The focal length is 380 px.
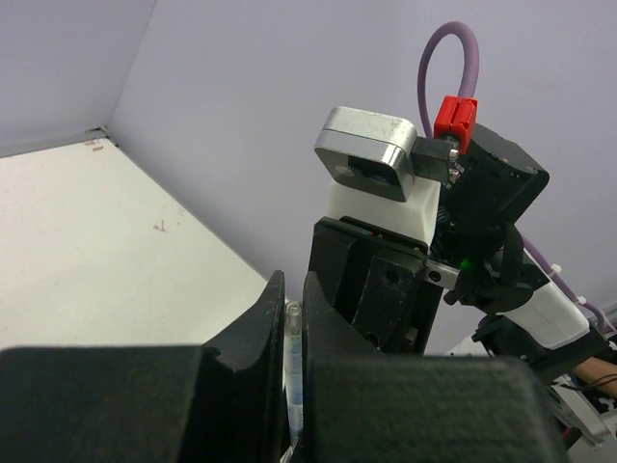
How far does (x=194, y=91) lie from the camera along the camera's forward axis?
0.796 metres

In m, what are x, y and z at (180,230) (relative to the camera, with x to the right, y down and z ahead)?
(-0.284, -0.009, 0.796)

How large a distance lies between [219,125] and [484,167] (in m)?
0.690

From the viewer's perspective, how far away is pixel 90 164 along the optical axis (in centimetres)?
76.7

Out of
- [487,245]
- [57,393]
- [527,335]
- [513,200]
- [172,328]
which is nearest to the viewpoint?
[57,393]

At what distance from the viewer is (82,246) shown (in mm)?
631

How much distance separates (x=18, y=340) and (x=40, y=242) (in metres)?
0.172

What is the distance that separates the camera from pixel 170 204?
829 mm

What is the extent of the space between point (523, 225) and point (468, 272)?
460 mm

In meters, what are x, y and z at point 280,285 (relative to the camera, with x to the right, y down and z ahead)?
(-0.012, 0.018, 0.133)

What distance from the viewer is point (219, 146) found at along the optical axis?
0.825 metres

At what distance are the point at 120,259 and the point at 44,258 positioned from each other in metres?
0.111

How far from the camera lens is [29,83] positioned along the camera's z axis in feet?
2.123

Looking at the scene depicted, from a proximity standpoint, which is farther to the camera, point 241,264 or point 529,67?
point 241,264

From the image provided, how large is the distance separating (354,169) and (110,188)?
0.730m

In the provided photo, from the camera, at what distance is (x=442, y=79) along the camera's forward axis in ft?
2.035

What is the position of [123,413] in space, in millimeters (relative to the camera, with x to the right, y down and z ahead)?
(-16, 15, 31)

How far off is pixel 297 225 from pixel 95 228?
391 mm

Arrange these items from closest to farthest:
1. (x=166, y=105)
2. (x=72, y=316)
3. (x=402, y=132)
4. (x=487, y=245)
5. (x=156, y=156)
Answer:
(x=402, y=132), (x=487, y=245), (x=72, y=316), (x=166, y=105), (x=156, y=156)

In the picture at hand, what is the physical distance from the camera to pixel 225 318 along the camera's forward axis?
709 millimetres

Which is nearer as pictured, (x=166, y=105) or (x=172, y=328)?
(x=172, y=328)

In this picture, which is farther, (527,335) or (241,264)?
(241,264)

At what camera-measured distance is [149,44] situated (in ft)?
2.587
